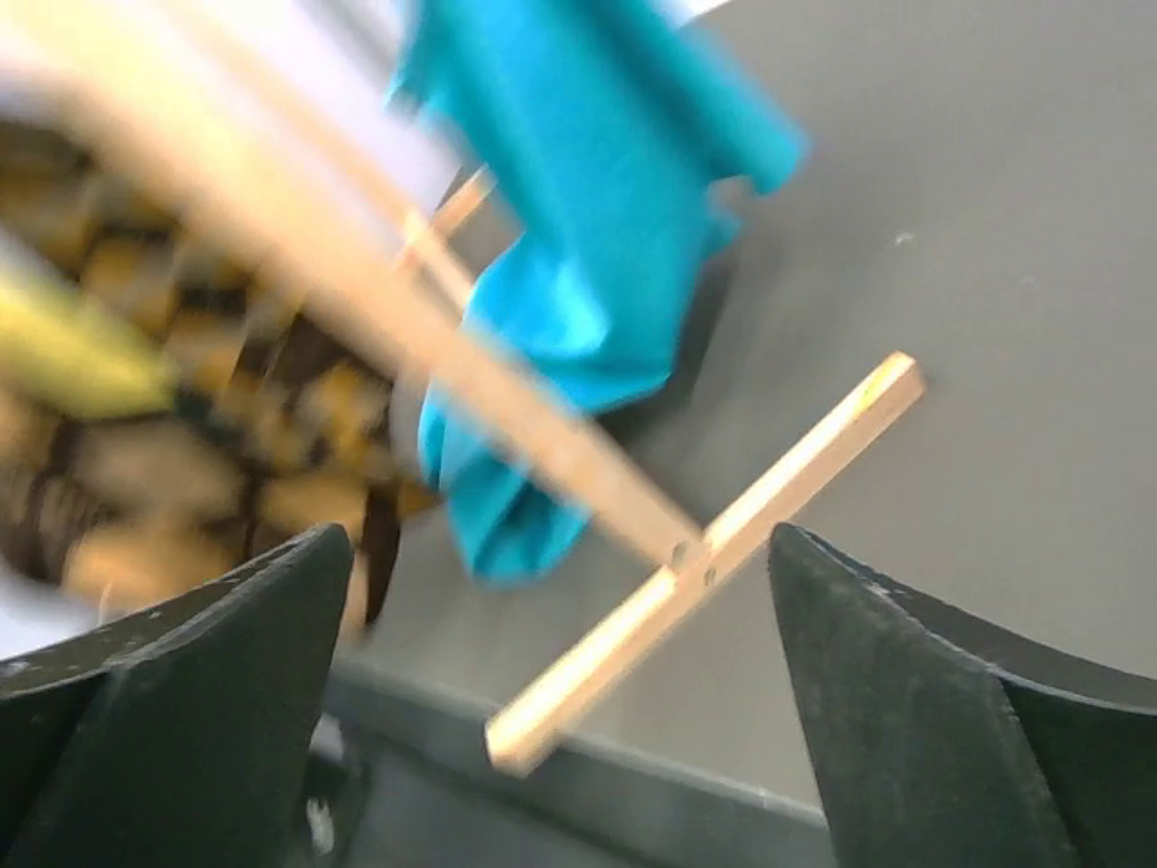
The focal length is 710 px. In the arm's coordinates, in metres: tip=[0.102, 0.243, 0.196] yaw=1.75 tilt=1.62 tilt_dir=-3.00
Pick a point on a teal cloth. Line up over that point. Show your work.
Teal cloth: at (604, 116)
Spot straight below the gripper: (879, 779)
Gap right in the image ~ 0.006 m, after correcting for the viewing angle (in raw pixels, the point is left of the landing spot)
Gap up in the image ~ 0.246 m
Image right, in the arm's axes = (cos(yaw), sin(yaw)) = (cos(1.75), sin(1.75)) = (-0.178, 0.984)
Image up, in the arm's axes = (-sin(yaw), cos(yaw)) = (-0.984, -0.178)
Move = gap right * image right + gap up * image up = 0.006 * (-0.178, 0.984) + 0.246 * (-0.984, -0.178) = (-0.243, -0.038) m
Target = tip + move = (0.102, 0.243) + (-0.243, -0.038) = (-0.141, 0.205) m
Distance to move = sqrt((-0.243)**2 + (-0.038)**2) = 0.246 m
Already lined up (within 0.02 m)? 0.246 >= 0.02, so no
